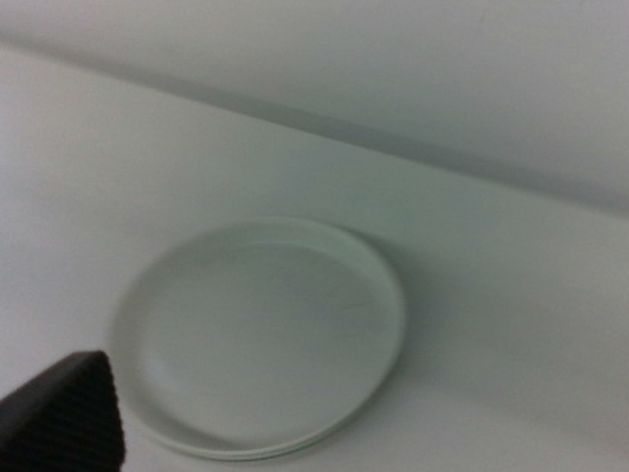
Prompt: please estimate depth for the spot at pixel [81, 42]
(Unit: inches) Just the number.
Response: 29.7

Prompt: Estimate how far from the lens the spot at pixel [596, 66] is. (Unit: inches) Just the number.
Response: 20.8

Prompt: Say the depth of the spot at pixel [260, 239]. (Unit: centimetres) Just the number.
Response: 51.8

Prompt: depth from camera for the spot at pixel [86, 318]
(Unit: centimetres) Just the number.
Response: 47.3

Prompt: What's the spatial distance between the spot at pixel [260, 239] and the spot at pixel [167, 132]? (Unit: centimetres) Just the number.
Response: 16.7

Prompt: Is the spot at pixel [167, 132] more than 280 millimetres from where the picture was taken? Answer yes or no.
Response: Yes

